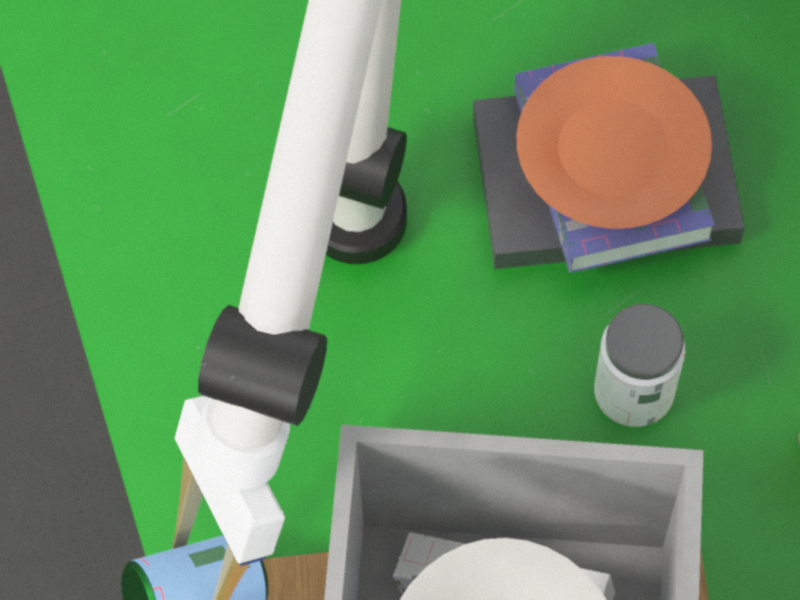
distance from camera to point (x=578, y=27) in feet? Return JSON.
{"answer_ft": 8}
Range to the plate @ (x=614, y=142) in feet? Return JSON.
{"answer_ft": 7}
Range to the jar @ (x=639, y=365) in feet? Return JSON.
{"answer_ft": 7}
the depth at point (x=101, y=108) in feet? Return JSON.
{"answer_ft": 8}
